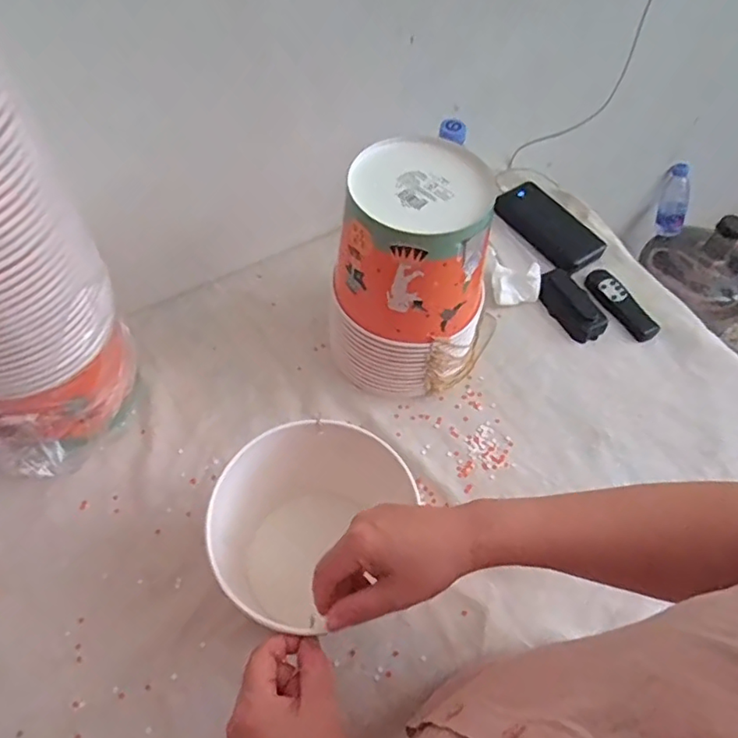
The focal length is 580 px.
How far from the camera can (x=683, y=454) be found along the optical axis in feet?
2.10

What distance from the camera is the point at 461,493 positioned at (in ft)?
1.95

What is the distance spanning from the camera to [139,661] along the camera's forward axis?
1.637 feet

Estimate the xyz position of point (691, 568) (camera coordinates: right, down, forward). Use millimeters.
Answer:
(202, 125, 357)

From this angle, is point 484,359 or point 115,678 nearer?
point 115,678

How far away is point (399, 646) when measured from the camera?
519mm

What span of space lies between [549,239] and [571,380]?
0.22 meters

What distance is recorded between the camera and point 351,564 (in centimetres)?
38.1

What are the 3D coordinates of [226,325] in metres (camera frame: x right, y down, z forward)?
(-0.170, -0.052, 0.696)

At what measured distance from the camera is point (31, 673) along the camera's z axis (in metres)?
0.49

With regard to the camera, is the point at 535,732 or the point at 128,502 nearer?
the point at 535,732

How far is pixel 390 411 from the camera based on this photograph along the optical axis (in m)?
0.65

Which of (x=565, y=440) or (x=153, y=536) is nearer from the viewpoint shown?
(x=153, y=536)

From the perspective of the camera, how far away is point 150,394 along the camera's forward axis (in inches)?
25.44

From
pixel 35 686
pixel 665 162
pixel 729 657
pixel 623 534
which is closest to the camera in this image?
pixel 729 657

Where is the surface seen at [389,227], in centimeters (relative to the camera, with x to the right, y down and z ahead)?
(1.7, -11.7, 47.7)

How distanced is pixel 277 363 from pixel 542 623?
38.8cm

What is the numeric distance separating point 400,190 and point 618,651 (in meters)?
0.39

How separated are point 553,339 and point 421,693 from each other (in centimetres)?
43.1

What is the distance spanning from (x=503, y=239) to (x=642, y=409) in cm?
29.5

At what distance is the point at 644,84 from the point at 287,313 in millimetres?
907

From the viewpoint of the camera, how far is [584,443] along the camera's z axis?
638 millimetres

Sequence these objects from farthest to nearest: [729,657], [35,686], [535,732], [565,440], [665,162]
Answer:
[665,162] → [565,440] → [35,686] → [535,732] → [729,657]
